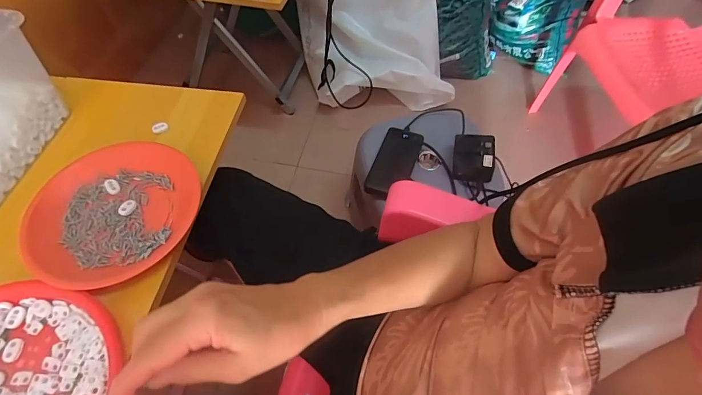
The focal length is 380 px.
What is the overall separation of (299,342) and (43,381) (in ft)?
0.918

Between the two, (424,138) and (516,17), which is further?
(516,17)

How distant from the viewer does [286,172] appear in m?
1.090

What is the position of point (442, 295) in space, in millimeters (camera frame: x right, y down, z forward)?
(92, 99, 384)

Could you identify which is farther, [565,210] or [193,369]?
[565,210]

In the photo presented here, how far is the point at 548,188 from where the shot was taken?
33.0 centimetres

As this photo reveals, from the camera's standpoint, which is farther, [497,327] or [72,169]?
[72,169]

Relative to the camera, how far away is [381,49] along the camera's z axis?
1.106 metres

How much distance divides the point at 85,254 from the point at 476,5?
3.481 ft

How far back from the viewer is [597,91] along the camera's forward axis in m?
1.093

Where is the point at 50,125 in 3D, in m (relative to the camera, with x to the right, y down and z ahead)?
(-0.420, -0.100, 0.532)

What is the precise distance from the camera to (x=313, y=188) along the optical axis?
3.520 feet

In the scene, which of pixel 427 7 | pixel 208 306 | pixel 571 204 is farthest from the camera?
pixel 427 7

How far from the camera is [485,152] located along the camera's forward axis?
0.681 metres

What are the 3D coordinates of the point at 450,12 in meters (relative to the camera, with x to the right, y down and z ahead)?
(0.269, -0.501, 1.033)

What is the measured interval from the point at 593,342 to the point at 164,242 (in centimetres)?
41.5

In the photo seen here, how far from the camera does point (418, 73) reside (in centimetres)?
105.6

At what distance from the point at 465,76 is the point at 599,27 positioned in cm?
40.3

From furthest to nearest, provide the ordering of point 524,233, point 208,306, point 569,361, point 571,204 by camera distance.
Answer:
1. point 524,233
2. point 571,204
3. point 208,306
4. point 569,361

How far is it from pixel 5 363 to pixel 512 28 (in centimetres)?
127.9

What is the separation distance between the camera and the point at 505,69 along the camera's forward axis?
47.59 inches

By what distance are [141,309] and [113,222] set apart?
0.110 m

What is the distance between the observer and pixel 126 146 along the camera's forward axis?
1.624 ft
